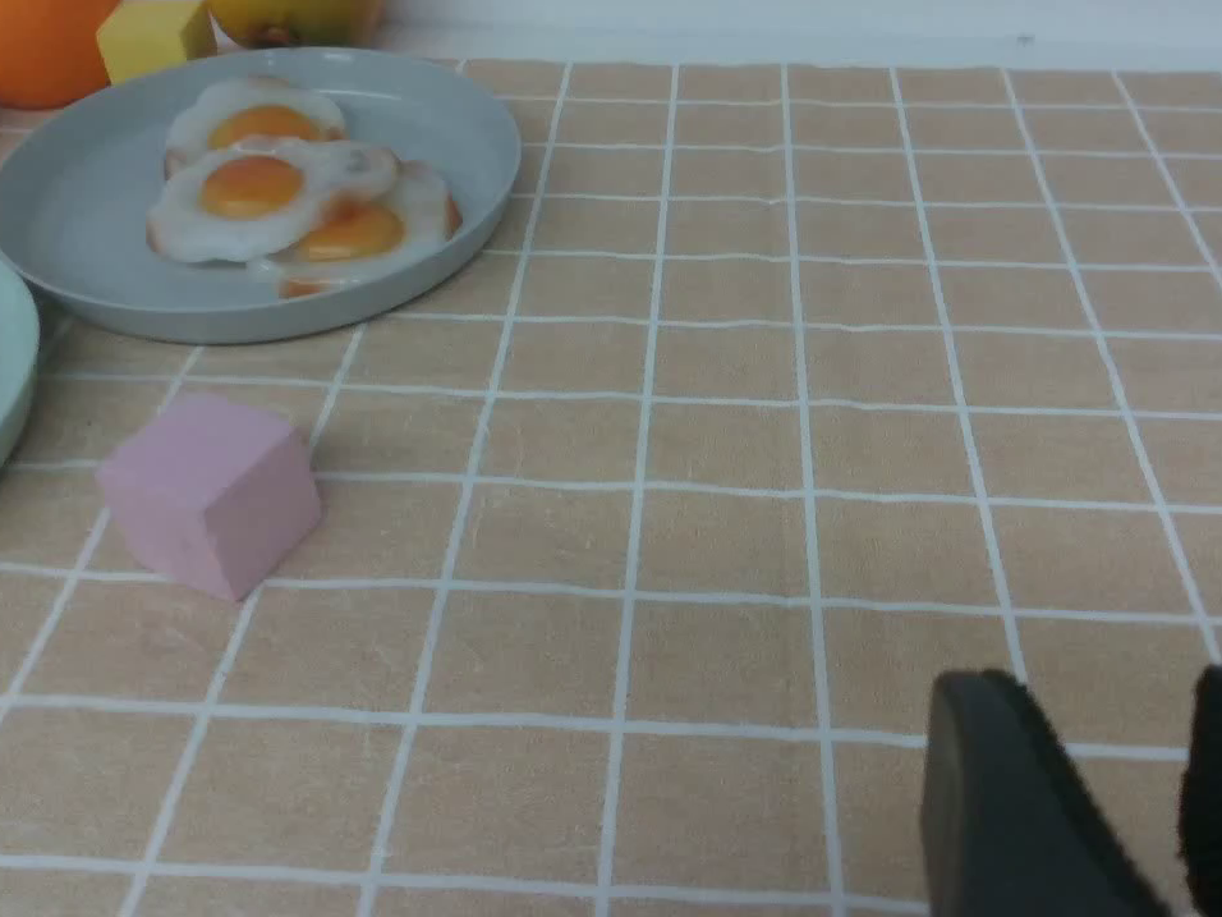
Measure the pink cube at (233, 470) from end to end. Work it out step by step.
Physical span: about 5.3 cm
Edges: (141, 563), (283, 421)
Span in pixels = sqrt((283 - 141)^2 + (563 - 421)^2) = 201 px
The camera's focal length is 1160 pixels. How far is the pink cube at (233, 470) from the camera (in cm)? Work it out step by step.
Depth = focal length * physical span / span in pixels = 1160 * 5.3 / 201 = 30.6 cm
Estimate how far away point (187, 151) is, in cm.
44.8
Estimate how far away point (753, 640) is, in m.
0.285
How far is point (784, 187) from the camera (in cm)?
44.4
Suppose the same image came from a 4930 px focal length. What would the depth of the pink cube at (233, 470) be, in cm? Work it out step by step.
Depth = focal length * physical span / span in pixels = 4930 * 5.3 / 201 = 130.0 cm
